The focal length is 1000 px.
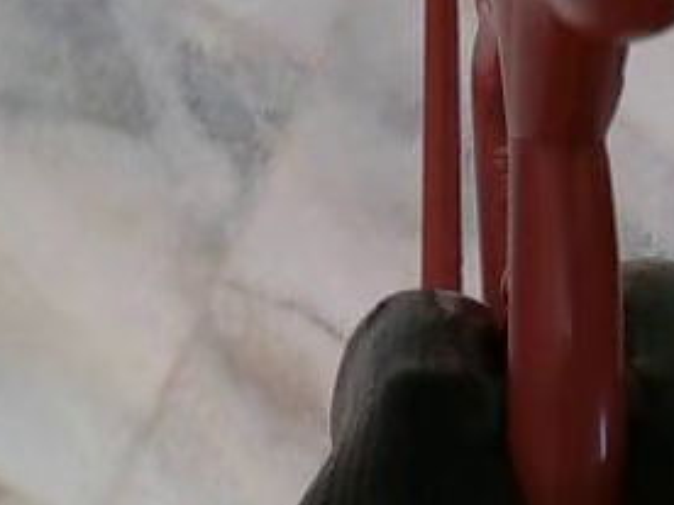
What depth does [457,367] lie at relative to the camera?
2.74 inches

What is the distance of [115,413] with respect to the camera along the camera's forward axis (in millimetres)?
688

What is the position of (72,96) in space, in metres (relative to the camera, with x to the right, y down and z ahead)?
(-0.170, -0.102, 0.678)

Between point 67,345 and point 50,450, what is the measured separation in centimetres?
7.4

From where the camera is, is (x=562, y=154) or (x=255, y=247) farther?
(x=255, y=247)

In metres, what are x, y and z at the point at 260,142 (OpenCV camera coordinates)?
(-0.047, -0.070, 0.650)

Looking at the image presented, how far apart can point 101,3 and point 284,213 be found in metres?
0.181

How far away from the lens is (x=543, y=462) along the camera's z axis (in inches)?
2.48

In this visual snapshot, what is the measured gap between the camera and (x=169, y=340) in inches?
26.54

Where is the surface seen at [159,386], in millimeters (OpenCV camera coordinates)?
(-115, 89, 678)

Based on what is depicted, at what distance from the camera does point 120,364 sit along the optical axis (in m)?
0.684

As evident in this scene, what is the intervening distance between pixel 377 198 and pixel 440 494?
57.6 cm

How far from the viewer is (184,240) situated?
667 mm

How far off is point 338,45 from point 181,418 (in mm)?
265

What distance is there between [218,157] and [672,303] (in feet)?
1.948

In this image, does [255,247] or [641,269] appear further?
[255,247]

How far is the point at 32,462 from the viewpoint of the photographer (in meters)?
0.706

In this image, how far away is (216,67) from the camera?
0.654 m

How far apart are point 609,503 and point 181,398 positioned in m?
0.630

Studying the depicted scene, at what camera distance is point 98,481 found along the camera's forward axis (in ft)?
2.279
